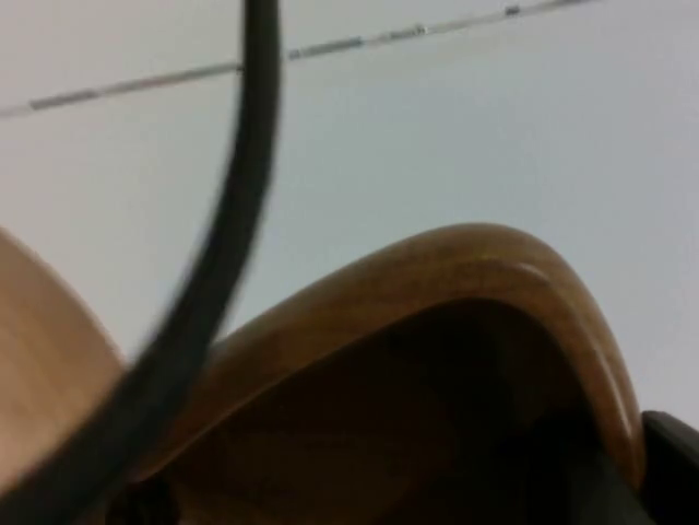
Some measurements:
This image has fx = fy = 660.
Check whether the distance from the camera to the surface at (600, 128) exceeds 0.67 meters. no
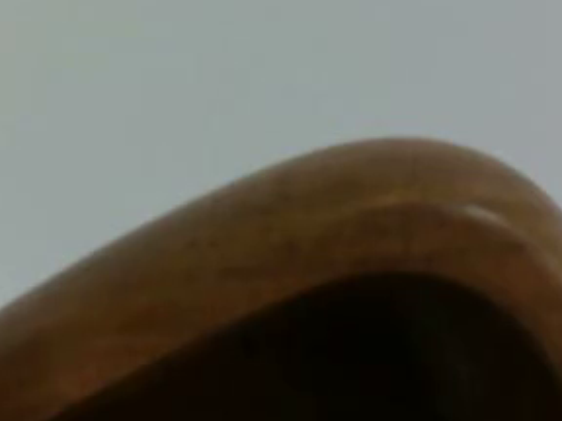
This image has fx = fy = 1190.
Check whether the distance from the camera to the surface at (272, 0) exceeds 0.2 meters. yes
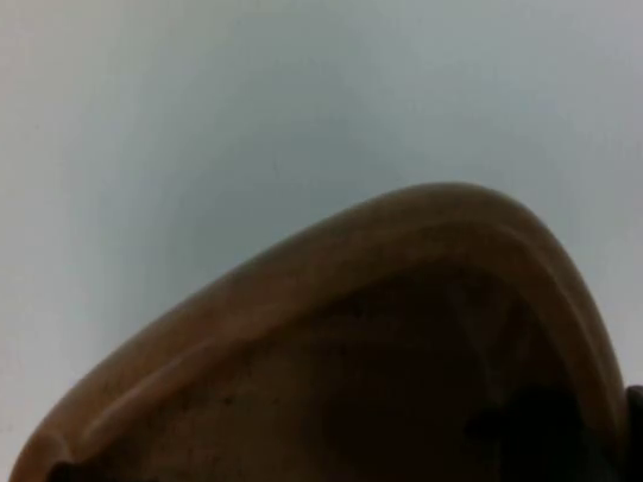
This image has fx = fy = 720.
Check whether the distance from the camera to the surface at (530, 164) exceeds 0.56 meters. no
